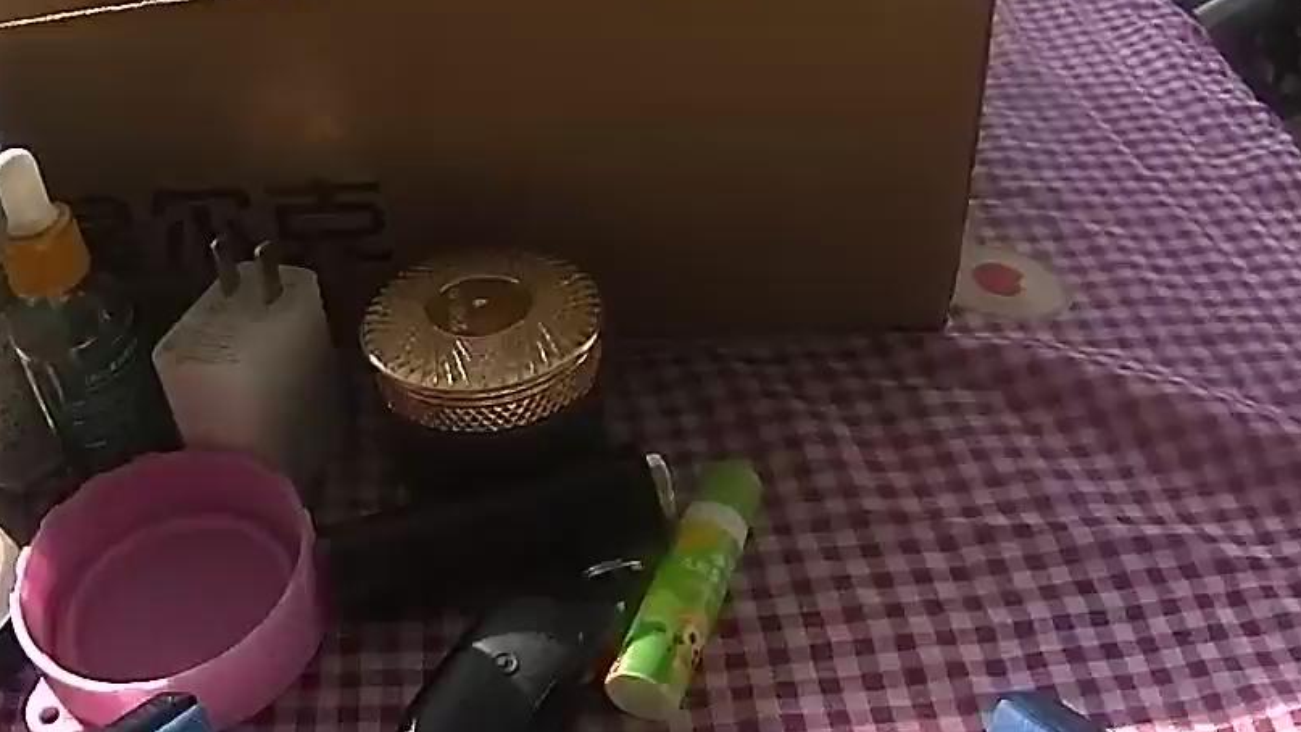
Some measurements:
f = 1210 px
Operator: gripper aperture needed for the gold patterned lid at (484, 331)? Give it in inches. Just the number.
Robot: 2.1
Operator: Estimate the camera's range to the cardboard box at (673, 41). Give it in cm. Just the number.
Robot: 26.1
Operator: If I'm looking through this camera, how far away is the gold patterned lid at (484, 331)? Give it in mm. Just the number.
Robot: 258
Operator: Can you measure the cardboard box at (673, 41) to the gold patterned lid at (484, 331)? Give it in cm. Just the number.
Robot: 7.7
